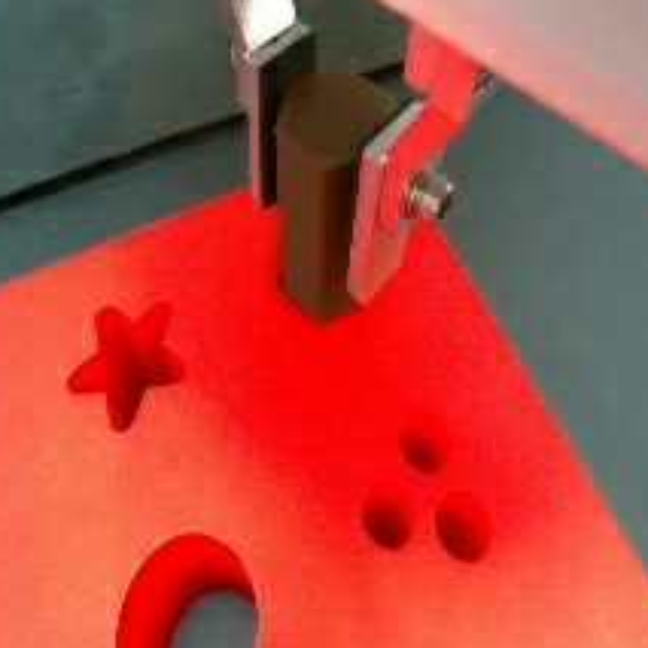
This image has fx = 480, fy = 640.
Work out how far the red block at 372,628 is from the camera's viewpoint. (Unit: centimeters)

11.9 centimetres

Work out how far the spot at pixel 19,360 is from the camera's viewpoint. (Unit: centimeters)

15.0 centimetres

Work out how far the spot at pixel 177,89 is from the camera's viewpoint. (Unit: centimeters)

26.2 centimetres

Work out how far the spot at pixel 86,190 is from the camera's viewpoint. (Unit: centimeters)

25.5 centimetres

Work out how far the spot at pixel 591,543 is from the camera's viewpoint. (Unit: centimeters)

13.0 centimetres

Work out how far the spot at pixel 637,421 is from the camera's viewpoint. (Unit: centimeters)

20.0 centimetres

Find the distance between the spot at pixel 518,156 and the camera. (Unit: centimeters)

27.1 centimetres

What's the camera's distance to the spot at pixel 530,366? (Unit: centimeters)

21.0 centimetres

